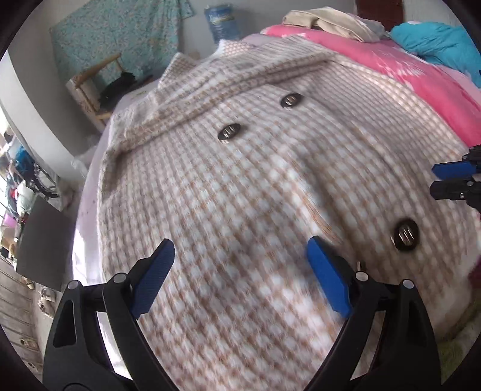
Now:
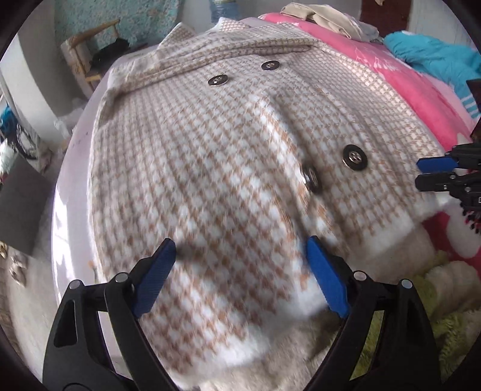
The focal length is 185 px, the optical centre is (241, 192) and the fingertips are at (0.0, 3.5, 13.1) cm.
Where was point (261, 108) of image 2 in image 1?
[291, 181]
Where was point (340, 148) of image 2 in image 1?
[391, 227]
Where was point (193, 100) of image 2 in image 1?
[202, 166]
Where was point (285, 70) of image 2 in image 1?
[310, 106]
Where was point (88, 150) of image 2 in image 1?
[96, 230]
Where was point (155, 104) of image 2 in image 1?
[160, 171]
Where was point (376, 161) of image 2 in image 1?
[427, 228]
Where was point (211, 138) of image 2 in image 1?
[231, 233]
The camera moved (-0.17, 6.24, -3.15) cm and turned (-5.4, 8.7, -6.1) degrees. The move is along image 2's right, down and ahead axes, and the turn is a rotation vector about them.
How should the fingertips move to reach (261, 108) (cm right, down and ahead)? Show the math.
Match in image 1: (291, 181)
Lens distortion: too large to triangulate
Estimated depth ≈ 16.0 cm
Right of the camera ≈ 1.8 cm
Down from the camera ≈ -7.9 cm
From the fingertips = (right, down, depth) − fingertips = (1.8, -7.9, 16.0) − (0.0, 3.5, 13.1) = (1.8, -11.4, 2.9) cm
Between the fingers? no
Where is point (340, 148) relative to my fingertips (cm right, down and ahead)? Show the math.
Match in image 1: (391, 227)
Lens distortion: too large to triangulate
Estimated depth ≈ 14.5 cm
Right of the camera ≈ 8.8 cm
Down from the camera ≈ -3.9 cm
From the fingertips = (right, down, depth) − fingertips = (8.8, -3.9, 14.5) − (0.0, 3.5, 13.1) = (8.8, -7.4, 1.4) cm
Between the fingers? no
